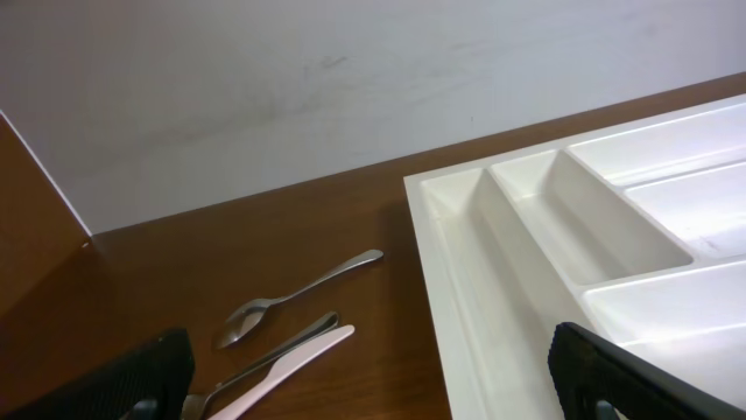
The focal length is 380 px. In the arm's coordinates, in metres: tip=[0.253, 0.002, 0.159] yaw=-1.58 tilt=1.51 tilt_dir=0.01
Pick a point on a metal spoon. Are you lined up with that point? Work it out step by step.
Metal spoon: at (198, 400)
Going straight down, the gripper lands: below the picture
Error right in the picture ≈ -0.189 m
Error up in the picture ≈ 0.121 m
Picture right, in the arm's axes = (cos(yaw), sin(yaw)) = (cos(-1.58), sin(-1.58)) = (-0.009, -1.000)
Picture up, in the arm's axes = (-sin(yaw), cos(yaw)) = (1.000, -0.009)
Move = error right * picture right + error up * picture up = -0.189 * (-0.009, -1.000) + 0.121 * (1.000, -0.009) = (0.123, 0.188) m
Target = tip + move = (0.253, 0.002) + (0.123, 0.188) = (0.376, 0.190) m
Length of the move = sqrt(0.123^2 + 0.188^2) = 0.225 m
Lined up (within 0.02 m)? 0.225 >= 0.02, so no
